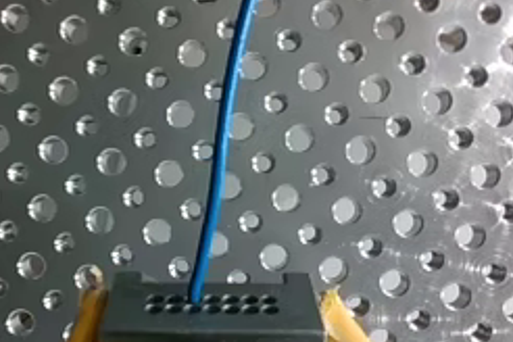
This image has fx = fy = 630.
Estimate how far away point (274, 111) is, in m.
0.209
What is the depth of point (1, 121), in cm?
21.1
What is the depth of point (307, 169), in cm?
20.7
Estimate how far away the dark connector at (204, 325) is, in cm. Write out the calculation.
Physical span: about 4.1 cm
Endpoints: (101, 324), (324, 327)
Apparent span = sqrt((324 - 101)^2 + (327 - 324)^2) = 223 px
Distance from the camera = focal length * physical span / apparent span = 630 * 4.1 / 223 = 11.6 cm
